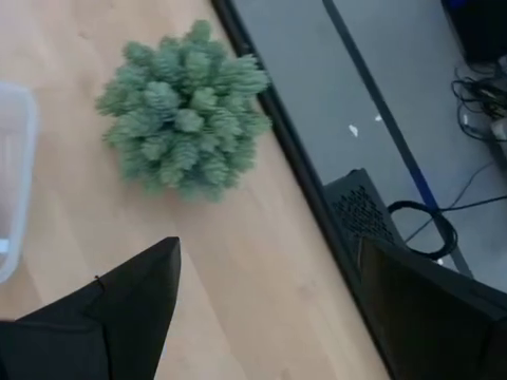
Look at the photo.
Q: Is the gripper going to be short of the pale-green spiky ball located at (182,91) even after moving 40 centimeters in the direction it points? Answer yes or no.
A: No.
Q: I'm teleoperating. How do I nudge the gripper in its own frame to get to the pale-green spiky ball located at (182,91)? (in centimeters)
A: Shift 5.4 centimeters to the left, 3.6 centimeters up and 18.4 centimeters forward.
